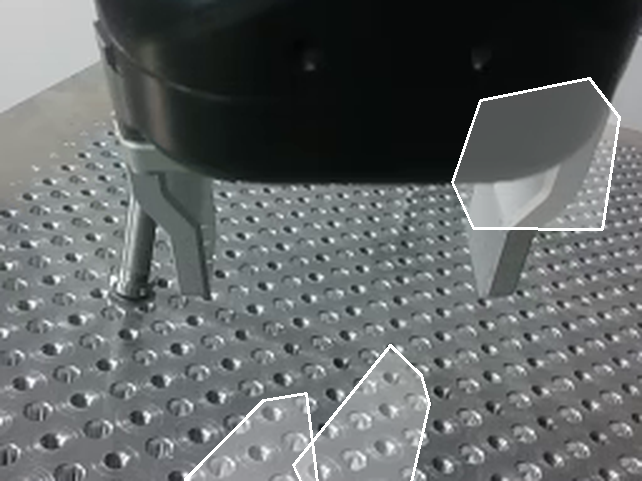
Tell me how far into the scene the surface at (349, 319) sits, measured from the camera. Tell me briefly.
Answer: The depth is 32.6 cm.
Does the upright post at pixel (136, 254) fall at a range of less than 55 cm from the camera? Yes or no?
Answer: yes
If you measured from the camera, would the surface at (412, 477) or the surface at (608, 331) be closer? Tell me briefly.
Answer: The surface at (412, 477) is the nearer one.
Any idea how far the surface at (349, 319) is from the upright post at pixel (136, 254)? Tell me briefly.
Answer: roughly 9.4 cm
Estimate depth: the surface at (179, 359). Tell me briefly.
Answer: It's 27.5 cm away.
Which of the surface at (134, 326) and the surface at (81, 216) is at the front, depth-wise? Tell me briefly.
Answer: Closer: the surface at (134, 326)
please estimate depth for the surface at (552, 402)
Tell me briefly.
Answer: Maybe 30.6 cm.
